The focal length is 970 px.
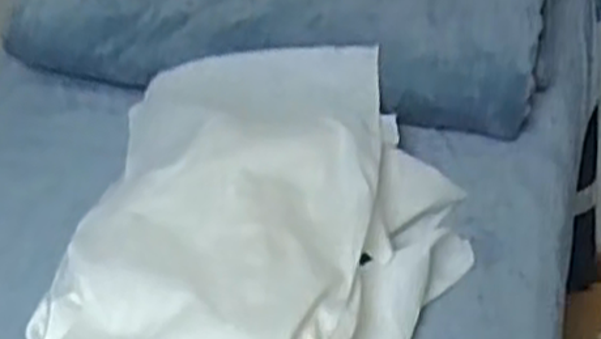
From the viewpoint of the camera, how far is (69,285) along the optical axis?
826 mm

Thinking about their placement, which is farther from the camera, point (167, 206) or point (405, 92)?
point (405, 92)

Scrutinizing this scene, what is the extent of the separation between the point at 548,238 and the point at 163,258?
1.324 ft

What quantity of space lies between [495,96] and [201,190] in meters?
0.339

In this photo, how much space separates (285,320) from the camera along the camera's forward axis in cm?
74.1

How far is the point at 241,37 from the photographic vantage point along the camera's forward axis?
3.300 feet

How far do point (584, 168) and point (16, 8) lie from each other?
0.867 m

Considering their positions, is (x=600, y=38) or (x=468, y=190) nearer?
(x=468, y=190)

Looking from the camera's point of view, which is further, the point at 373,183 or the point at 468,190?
the point at 468,190

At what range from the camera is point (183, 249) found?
807 mm

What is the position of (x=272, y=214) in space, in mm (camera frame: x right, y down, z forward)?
(-24, 38, 829)

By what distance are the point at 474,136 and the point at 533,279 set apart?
17.0cm

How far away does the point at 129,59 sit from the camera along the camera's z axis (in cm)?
101.8

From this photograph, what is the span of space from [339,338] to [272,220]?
12.2 centimetres

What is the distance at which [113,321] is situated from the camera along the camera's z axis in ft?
2.559

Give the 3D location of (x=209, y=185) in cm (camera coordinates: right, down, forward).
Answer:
(-8.0, 1.4, 85.8)

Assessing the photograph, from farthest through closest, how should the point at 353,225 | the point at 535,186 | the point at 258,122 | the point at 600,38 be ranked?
1. the point at 600,38
2. the point at 535,186
3. the point at 258,122
4. the point at 353,225

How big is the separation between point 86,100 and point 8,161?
0.107 m

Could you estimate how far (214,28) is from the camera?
3.324 ft

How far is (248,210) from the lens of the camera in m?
0.829

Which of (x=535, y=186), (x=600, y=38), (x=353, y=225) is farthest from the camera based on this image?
(x=600, y=38)

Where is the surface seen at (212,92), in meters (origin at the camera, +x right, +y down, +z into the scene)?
(-0.089, -0.078, 0.976)

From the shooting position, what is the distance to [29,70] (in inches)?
42.58
